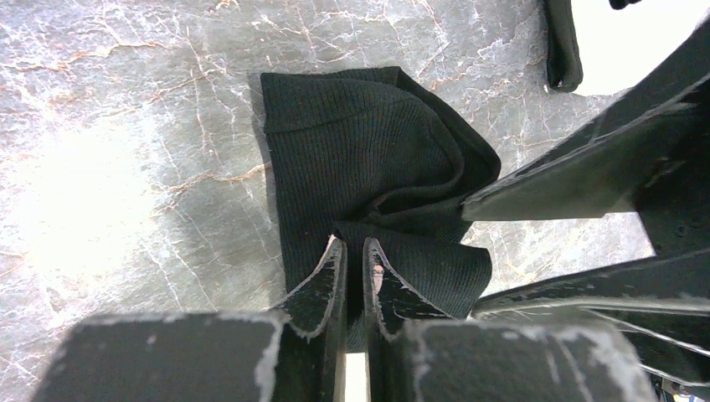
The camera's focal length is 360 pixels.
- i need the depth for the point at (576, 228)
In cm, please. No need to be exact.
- Roughly 26 cm from the viewpoint.
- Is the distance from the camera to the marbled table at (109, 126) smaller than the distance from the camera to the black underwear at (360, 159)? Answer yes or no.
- yes
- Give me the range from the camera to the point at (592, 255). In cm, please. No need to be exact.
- About 28 cm from the camera.
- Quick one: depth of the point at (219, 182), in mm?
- 145 mm from the camera.
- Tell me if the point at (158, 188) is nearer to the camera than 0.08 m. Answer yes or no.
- no
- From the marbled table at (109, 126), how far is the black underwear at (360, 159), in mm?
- Roughly 94 mm.
